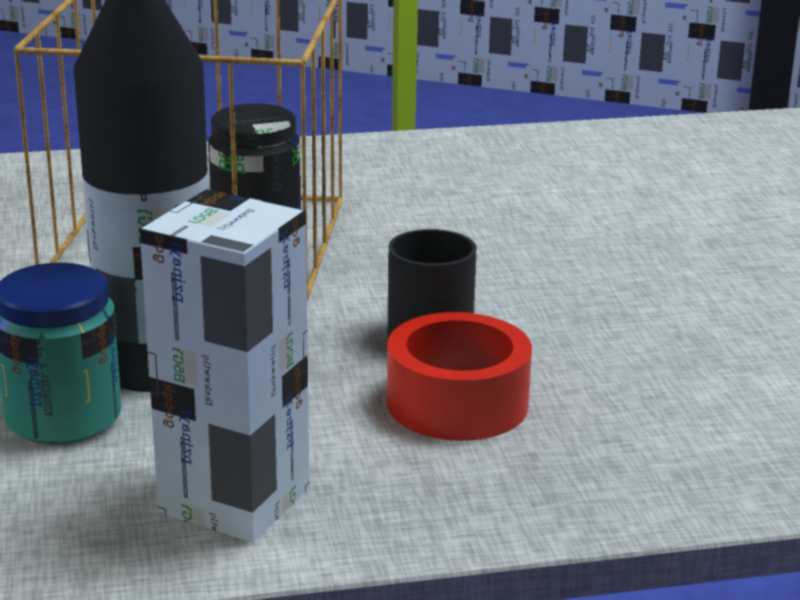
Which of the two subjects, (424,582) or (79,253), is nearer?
(424,582)

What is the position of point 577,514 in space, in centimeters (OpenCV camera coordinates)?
(11.4, 13.8, 100.1)

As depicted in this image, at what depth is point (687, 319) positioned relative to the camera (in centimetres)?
125.2

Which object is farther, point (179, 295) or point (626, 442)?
point (626, 442)

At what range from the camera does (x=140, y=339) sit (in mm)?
1115

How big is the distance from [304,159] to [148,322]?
0.32m

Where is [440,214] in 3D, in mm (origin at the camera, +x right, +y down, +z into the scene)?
(37, -79, 1436)

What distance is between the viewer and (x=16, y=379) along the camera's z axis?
1045 mm

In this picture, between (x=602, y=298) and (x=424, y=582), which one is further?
(x=602, y=298)

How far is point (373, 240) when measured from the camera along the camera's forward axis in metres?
1.38

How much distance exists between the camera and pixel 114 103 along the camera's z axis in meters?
1.04

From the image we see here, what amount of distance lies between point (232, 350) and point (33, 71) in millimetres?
3788

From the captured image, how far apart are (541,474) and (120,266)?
0.33 meters

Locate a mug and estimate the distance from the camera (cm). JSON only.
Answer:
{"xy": [429, 281], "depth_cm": 115.9}

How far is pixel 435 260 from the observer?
122.1cm

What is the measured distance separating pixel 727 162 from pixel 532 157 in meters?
0.20

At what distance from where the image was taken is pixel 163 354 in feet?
3.08

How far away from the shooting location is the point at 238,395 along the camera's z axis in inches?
36.38
